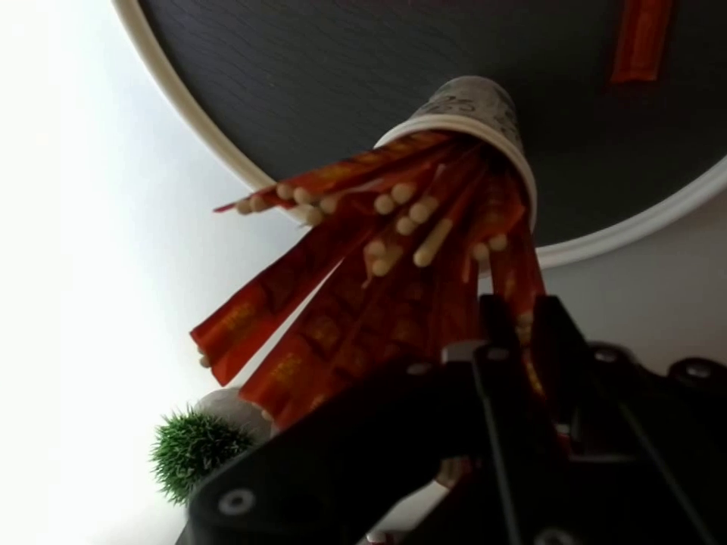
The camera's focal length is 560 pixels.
- Is pixel x=626, y=36 nearer to the point the photo was taken from than pixel x=153, y=316?
- yes
- Is pixel x=636, y=107 or pixel x=155, y=288 the nearer one?
- pixel x=636, y=107
- What's the distance from my viewpoint to pixel x=303, y=162?
- approximately 41.6 centimeters
